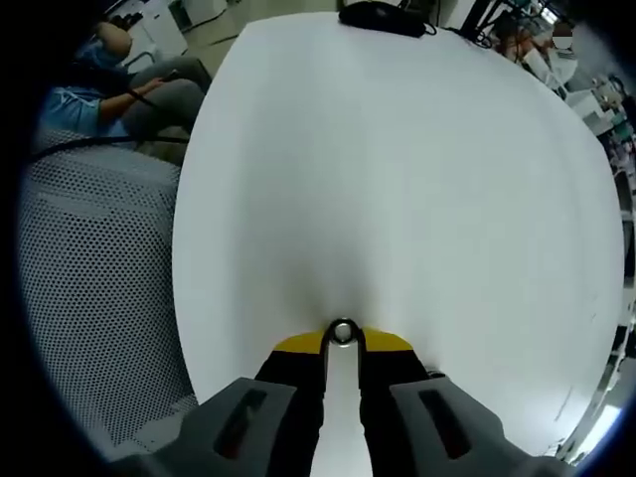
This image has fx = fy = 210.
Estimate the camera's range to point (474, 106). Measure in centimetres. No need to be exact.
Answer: 15 centimetres
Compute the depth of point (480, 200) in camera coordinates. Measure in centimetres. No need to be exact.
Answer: 14 centimetres
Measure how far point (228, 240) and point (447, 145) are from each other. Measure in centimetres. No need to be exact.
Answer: 18 centimetres
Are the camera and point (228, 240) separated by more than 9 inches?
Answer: Nope
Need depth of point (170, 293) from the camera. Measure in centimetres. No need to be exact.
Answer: 14 centimetres
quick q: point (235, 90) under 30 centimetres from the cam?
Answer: Yep
